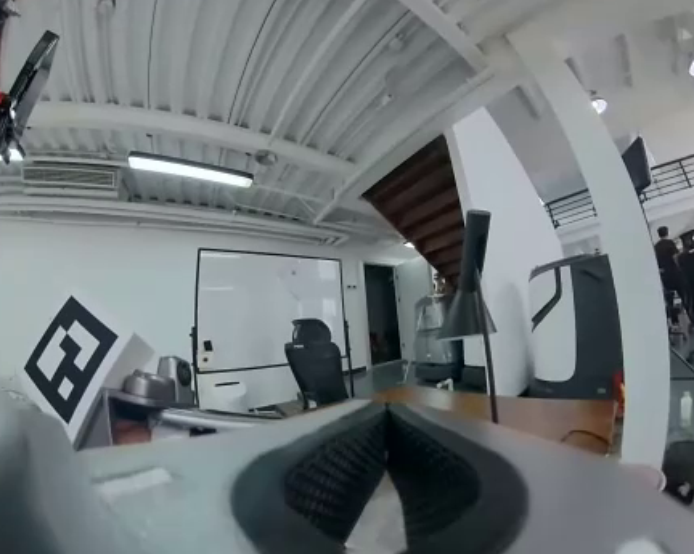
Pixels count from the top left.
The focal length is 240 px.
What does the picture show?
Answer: A wide-angle view of a white, workshop-like office with a black office chair, a whiteboard, a desk lamp on a wooden surface, a staircase and a cube with a black-and-white marker, with a dark gripper in the foreground.
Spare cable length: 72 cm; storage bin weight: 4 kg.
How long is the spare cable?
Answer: The spare cable is 72 cm long.
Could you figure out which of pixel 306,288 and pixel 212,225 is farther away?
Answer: Pixel 212,225
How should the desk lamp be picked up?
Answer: Grip it by its thin stem rather than the shade, and keep it upright.
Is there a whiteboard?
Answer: Yes, against the wall.
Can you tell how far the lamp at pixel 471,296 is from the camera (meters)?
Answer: 0.44 m
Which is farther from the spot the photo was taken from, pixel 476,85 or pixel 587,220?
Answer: Pixel 587,220
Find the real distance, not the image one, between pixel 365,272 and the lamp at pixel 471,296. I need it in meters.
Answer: 3.94 m
